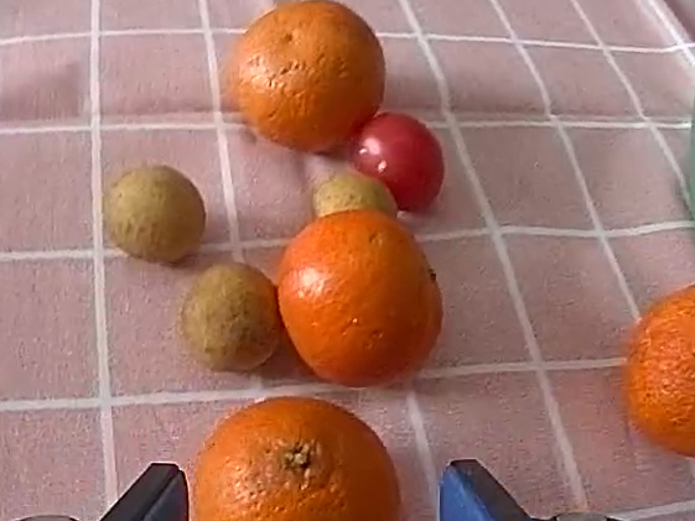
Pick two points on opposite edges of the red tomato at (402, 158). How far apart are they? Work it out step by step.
True span ≈ 2.9 cm
Edge pixels: (367, 124), (439, 194)
Span in the image = √((439 − 367)² + (194 − 124)²) = 100 px
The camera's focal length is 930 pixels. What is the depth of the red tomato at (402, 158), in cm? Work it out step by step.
Distance from the camera = focal length × true span / span in the image = 930 × 2.9 / 100 = 27.0 cm
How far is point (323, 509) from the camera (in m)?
0.180
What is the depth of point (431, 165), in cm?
26.2
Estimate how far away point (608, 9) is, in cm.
36.4
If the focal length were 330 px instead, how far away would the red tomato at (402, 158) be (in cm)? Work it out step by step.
Distance from the camera = focal length × true span / span in the image = 330 × 2.9 / 100 = 9.6 cm
